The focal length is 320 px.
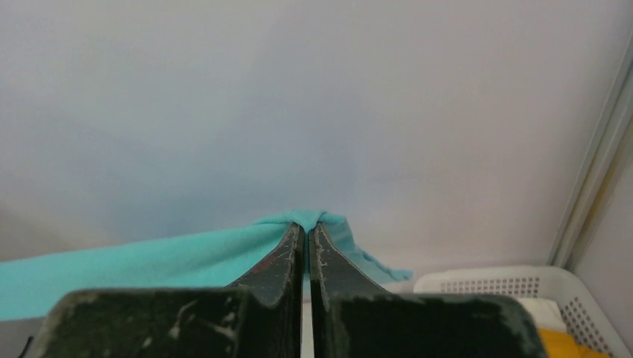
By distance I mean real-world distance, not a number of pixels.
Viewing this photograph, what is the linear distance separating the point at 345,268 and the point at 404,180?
0.417 meters

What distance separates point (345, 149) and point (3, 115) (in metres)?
0.507

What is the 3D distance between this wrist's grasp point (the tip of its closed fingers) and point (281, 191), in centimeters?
37.7

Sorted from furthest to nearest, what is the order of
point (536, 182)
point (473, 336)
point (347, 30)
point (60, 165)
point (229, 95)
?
point (60, 165) → point (536, 182) → point (229, 95) → point (347, 30) → point (473, 336)

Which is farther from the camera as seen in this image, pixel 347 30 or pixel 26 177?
pixel 26 177

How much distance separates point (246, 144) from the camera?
1.533 ft

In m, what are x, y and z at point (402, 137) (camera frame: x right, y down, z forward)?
(0.116, -0.059, 0.437)

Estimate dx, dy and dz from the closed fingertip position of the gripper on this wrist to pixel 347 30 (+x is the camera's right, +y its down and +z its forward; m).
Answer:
(0.038, -0.187, 0.205)

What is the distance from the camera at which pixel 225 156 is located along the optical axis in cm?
48.6

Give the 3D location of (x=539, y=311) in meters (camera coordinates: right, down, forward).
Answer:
(0.380, 0.223, 0.545)

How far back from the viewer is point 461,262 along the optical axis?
1.968ft

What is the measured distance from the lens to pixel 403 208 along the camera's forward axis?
0.523 meters

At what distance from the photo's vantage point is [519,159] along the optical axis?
44.5cm

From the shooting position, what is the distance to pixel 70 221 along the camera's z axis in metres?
0.624

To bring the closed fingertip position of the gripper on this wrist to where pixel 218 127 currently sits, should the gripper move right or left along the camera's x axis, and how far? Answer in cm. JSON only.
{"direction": "left", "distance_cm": 13.4}

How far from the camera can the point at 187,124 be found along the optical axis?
454 millimetres

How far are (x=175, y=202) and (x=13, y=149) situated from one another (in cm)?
26.1

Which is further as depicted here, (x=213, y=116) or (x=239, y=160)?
(x=239, y=160)

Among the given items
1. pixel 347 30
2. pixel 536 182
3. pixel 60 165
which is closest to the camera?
pixel 347 30

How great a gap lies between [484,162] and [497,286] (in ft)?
0.851

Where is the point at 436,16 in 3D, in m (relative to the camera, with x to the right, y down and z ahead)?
(0.126, -0.173, 0.337)

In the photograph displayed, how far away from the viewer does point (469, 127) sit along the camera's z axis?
42.0 centimetres

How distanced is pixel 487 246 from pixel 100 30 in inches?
25.92

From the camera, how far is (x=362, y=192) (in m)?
0.510

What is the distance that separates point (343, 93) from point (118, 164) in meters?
0.380

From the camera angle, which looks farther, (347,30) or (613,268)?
(613,268)

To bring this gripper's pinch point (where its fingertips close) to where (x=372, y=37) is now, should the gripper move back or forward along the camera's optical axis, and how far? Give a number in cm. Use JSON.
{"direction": "forward", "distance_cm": 20.8}
